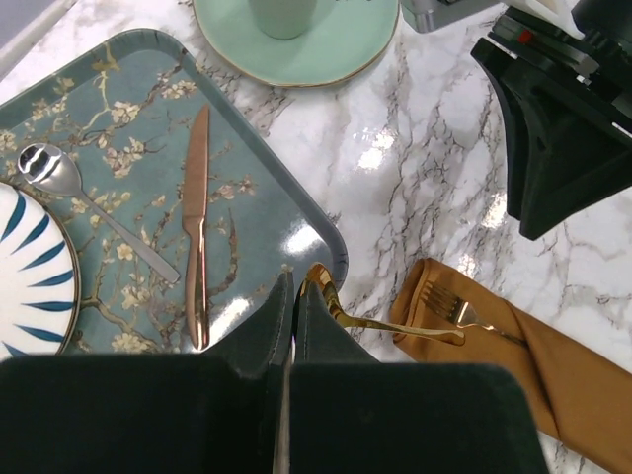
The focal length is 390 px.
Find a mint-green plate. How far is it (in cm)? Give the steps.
Location: (350, 34)
Edge pixels: (210, 43), (387, 43)
Size in pixels = 387 - 210 = 177 px
Actual size: about 16.7 cm
Distance from the camera = focal length * actual size / size in pixels = 390 * 16.7 / 177 = 36.8 cm
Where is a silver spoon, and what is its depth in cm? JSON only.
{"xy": [44, 165], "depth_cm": 31.4}
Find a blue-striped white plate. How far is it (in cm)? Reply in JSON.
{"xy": [38, 257], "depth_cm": 31.1}
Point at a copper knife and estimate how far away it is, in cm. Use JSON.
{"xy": [196, 167], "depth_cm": 34.4}
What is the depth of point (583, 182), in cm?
21.4
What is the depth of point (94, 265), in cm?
32.2
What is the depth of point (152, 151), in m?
0.345
